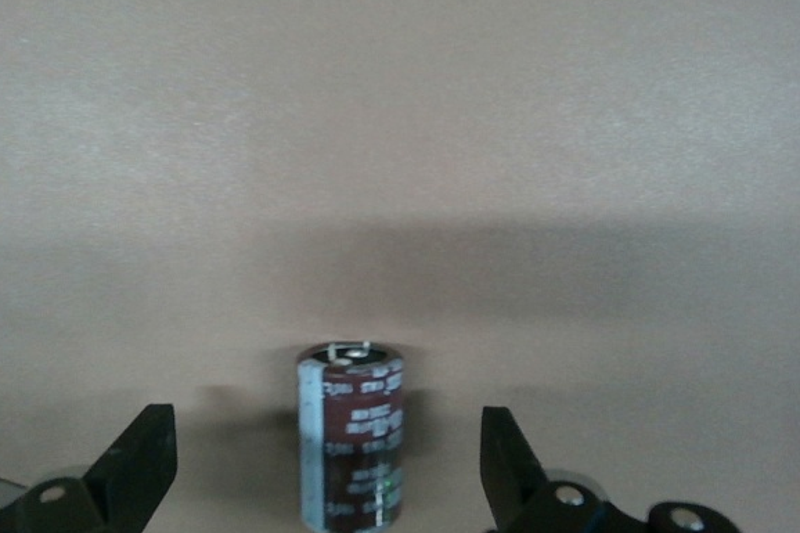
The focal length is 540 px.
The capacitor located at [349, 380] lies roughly 3.5 centimeters from the fingertips.
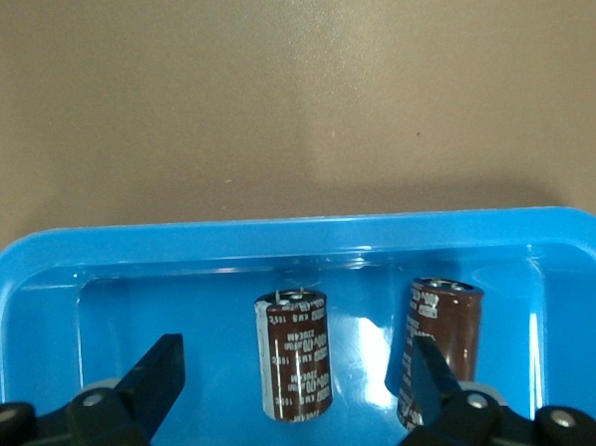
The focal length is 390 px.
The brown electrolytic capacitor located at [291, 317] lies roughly 2.9 centimeters from the fingertips.
